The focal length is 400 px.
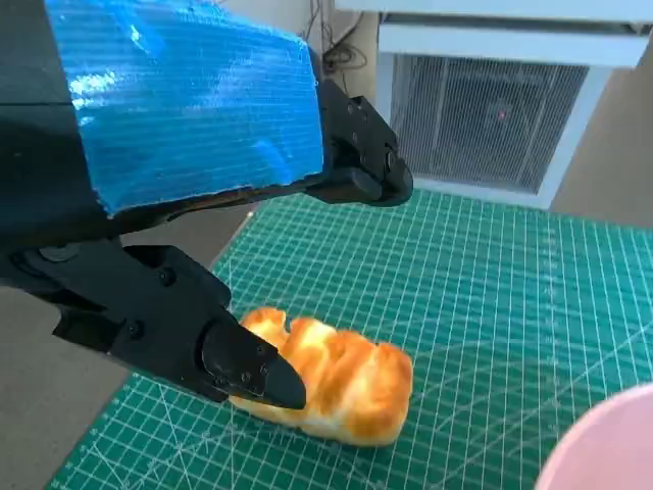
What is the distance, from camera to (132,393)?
10.07 inches

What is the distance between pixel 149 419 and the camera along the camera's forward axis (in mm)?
243

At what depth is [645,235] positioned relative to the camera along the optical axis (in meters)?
0.34

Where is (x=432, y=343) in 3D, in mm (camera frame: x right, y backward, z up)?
(73, -274, -66)

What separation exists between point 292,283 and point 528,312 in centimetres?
17.6

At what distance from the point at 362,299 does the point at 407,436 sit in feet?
0.34

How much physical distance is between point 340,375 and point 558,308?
179 millimetres

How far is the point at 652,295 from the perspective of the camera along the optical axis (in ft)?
0.97

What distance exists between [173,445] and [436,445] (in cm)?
15.2

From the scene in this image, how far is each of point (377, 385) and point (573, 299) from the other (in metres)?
0.18

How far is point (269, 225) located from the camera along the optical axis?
1.209 feet

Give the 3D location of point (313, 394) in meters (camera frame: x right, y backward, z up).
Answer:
(-0.006, -0.216, -0.079)

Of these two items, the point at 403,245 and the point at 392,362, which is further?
the point at 403,245

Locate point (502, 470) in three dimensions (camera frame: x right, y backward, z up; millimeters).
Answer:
(96, -215, -121)

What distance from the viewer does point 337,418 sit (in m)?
0.21

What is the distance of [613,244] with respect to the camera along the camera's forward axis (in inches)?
13.17

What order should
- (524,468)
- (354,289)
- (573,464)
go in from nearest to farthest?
(573,464)
(524,468)
(354,289)

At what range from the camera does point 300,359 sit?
22.5 cm

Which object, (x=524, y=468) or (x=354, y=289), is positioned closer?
(x=524, y=468)

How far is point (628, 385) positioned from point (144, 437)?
298 mm

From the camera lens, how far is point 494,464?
0.714 feet

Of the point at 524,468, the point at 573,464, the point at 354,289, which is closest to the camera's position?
the point at 573,464

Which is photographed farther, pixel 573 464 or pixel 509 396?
pixel 509 396
